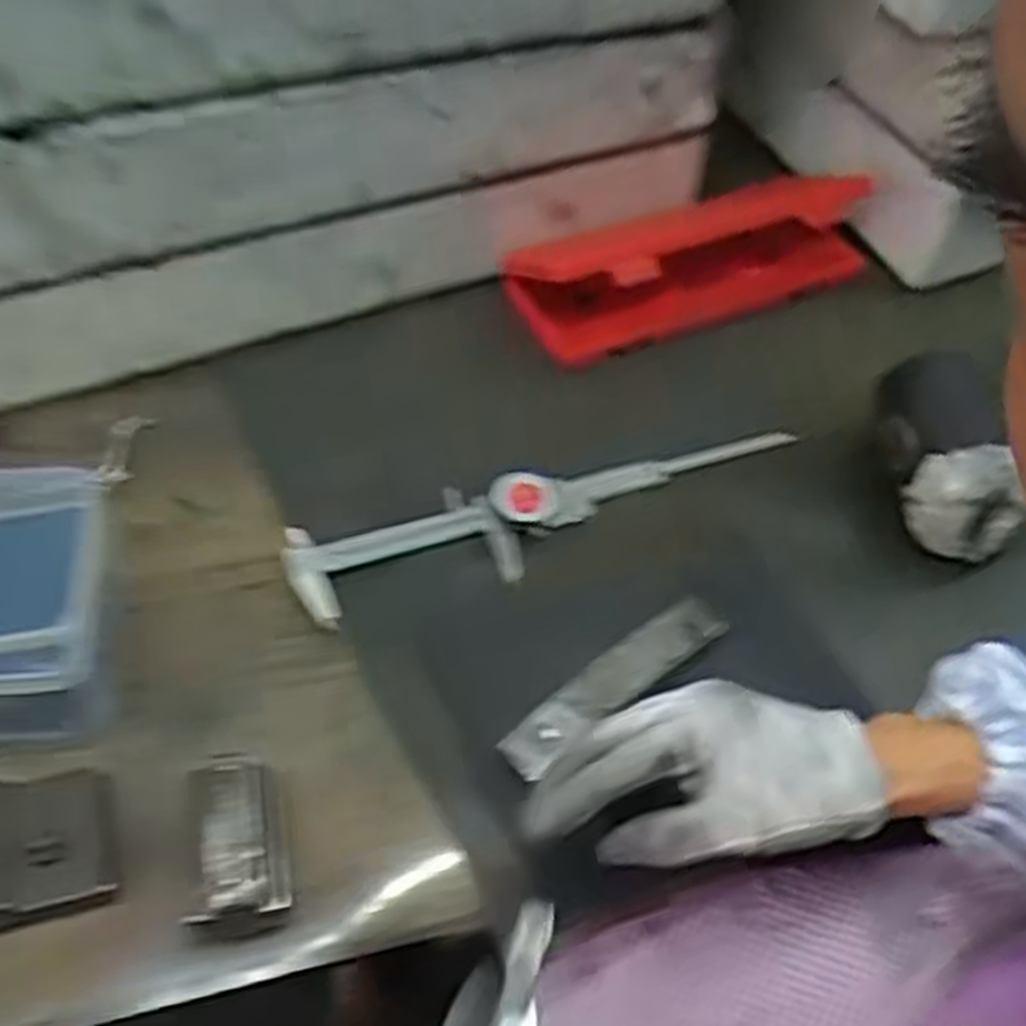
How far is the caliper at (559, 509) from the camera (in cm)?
63.3
